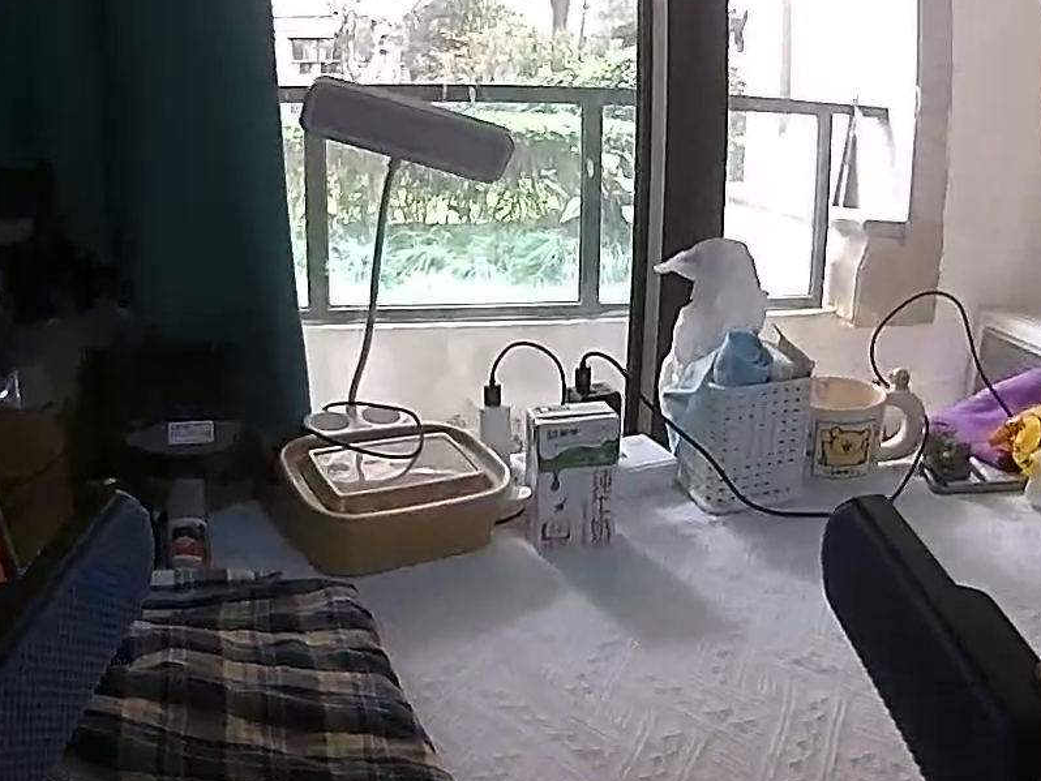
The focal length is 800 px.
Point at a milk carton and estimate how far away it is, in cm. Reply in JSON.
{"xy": [572, 442], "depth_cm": 57.5}
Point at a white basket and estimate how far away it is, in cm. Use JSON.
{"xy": [753, 430], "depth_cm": 62.0}
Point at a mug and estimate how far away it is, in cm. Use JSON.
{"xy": [855, 436], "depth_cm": 63.8}
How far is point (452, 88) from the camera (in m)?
2.027
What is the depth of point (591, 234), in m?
2.229
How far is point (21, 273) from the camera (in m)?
0.533
